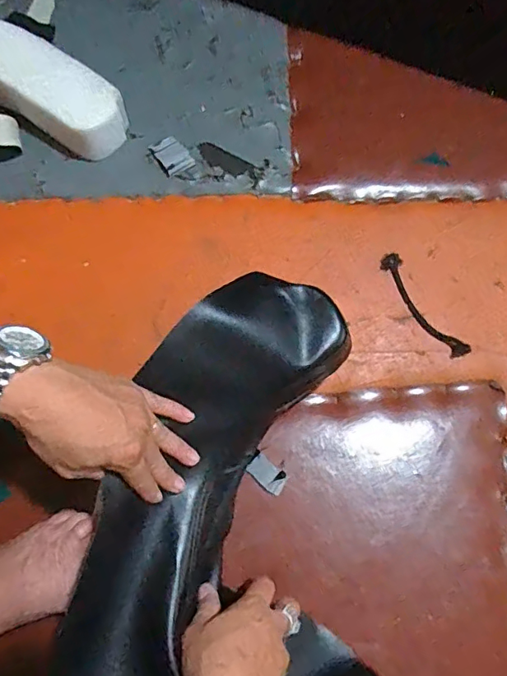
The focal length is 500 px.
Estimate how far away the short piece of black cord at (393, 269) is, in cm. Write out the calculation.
Edges: (383, 256), (461, 357)
Physical size ≈ 15.9 cm
Apparent size = √((461 − 383)² + (357 − 256)²) = 128 px
Depth = focal length × physical size / apparent size = 500 × 15.9 / 128 = 62.1 cm
